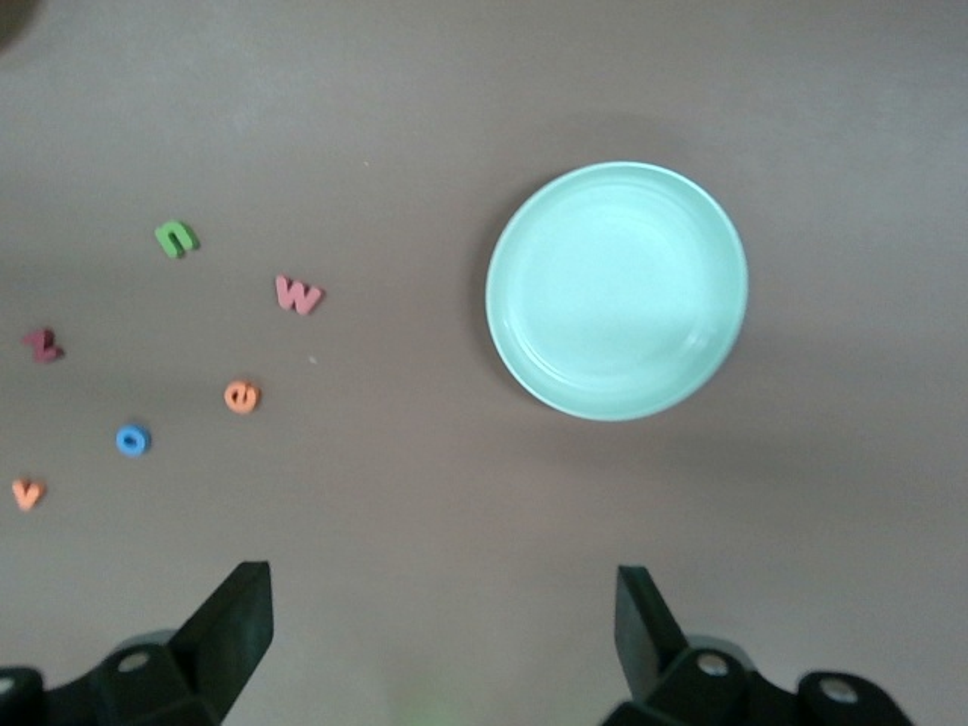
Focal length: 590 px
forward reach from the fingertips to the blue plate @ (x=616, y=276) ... 31.0 cm
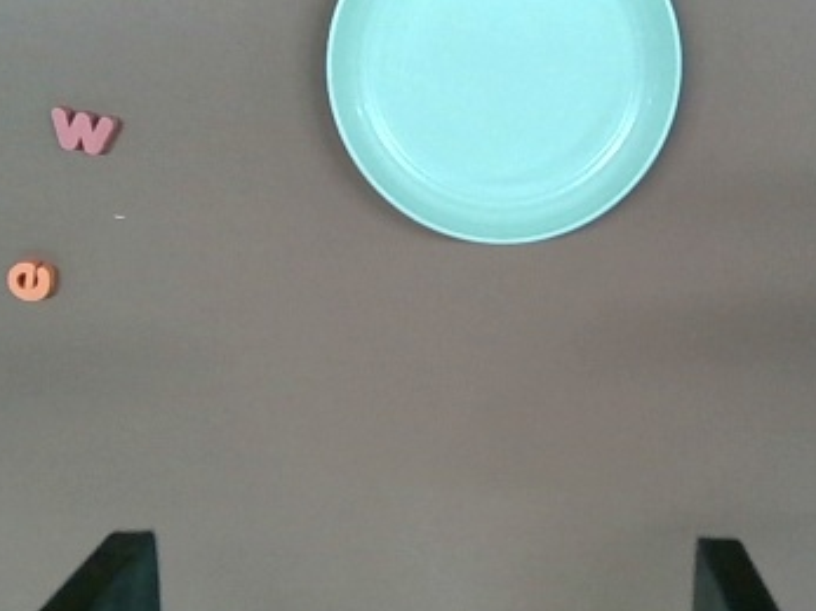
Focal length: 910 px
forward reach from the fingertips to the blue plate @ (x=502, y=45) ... 37.7 cm
